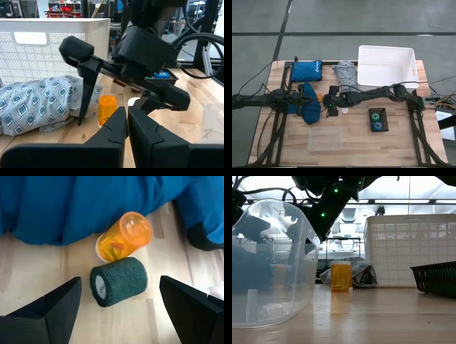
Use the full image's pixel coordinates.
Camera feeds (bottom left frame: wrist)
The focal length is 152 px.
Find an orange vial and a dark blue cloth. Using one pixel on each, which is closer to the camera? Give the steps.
Orange vial: pixel (125, 236), depth: about 14.7 cm
Dark blue cloth: pixel (69, 203), depth: about 12.7 cm
Depths: 12.7 < 14.7
Closer: dark blue cloth
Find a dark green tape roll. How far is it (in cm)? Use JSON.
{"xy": [118, 287], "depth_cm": 14.9}
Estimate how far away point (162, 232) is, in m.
0.262
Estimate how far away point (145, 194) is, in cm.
17.1
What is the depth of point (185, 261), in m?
0.267
